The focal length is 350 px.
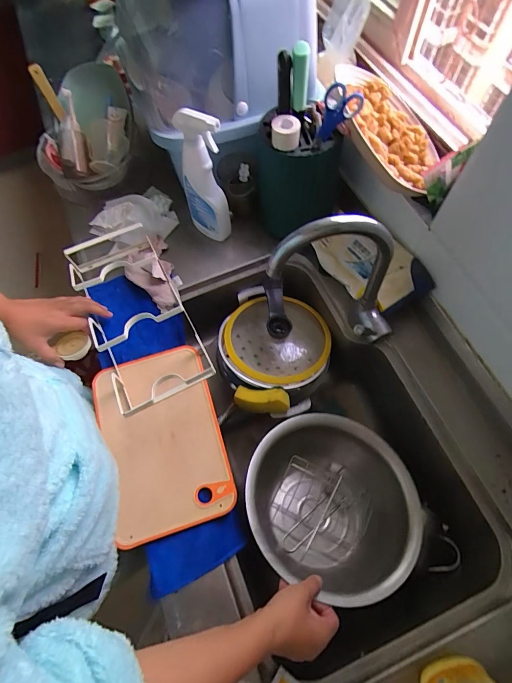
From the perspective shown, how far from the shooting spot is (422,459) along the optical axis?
0.771 metres

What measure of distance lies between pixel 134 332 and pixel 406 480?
58.6 cm

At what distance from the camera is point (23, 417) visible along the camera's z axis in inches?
11.46

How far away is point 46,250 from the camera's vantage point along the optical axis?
1754mm

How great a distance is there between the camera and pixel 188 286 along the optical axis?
0.751 m

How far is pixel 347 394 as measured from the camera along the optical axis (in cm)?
82.9

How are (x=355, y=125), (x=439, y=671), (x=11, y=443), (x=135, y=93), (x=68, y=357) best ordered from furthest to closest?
1. (x=135, y=93)
2. (x=68, y=357)
3. (x=355, y=125)
4. (x=439, y=671)
5. (x=11, y=443)

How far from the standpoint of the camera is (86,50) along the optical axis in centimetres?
103.7

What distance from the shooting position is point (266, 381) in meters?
0.682

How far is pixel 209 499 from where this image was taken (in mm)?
569

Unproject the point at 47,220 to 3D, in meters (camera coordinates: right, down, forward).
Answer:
(-1.020, -0.590, 1.693)

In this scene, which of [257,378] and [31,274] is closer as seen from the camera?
[257,378]

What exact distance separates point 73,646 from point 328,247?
697 mm

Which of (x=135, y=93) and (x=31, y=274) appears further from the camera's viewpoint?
(x=31, y=274)

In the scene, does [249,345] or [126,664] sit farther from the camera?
[249,345]

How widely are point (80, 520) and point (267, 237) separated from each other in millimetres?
623

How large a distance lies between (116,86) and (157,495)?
35.04 inches

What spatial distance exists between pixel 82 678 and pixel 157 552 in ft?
0.873

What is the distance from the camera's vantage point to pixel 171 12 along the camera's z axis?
725mm

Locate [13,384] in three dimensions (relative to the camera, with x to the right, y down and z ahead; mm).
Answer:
(-202, 36, 289)

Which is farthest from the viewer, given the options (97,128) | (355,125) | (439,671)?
(97,128)

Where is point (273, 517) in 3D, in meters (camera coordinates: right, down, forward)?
(0.035, 0.350, 0.690)

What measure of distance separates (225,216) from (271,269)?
0.286 meters
